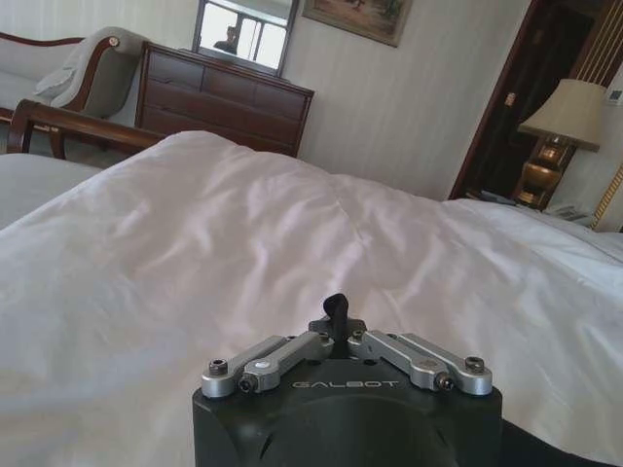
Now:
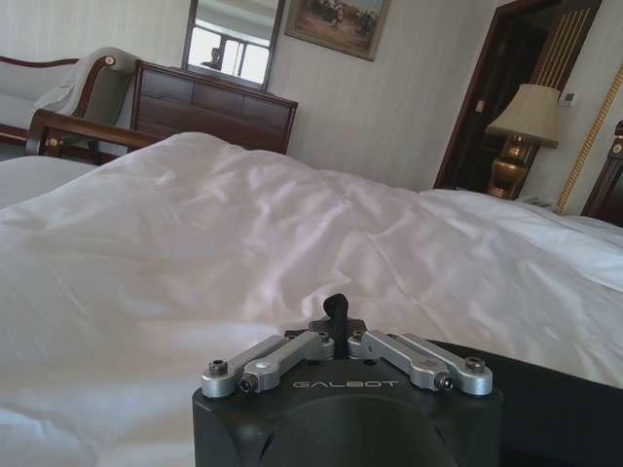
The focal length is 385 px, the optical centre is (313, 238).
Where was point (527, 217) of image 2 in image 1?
[572, 245]
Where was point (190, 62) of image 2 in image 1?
[201, 44]
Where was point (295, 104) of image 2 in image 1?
[311, 93]
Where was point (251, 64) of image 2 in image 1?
[268, 47]
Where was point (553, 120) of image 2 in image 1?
[596, 121]
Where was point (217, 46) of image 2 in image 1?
[233, 24]
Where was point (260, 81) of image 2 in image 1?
[275, 66]
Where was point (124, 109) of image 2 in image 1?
[131, 93]
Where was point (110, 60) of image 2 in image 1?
[114, 42]
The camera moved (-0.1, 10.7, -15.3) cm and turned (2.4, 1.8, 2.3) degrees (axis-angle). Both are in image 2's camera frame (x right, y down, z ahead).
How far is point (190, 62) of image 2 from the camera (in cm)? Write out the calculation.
In image 1: (201, 44)
Lens distortion: small
Corrected for the turn = (201, 44) rotated by (-2.4, -1.8, -2.3) degrees = (183, 67)
Shift in x = 183 - 190 = -7 px, too small to triangulate
Depth ≈ 306.4 cm
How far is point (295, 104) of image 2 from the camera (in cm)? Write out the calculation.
In image 1: (311, 93)
Lens distortion: small
Corrected for the turn = (311, 93) rotated by (-2.4, -1.8, -2.3) degrees = (294, 111)
Shift in y = 111 - 104 = 7 px, too small to triangulate
Depth ≈ 288.0 cm
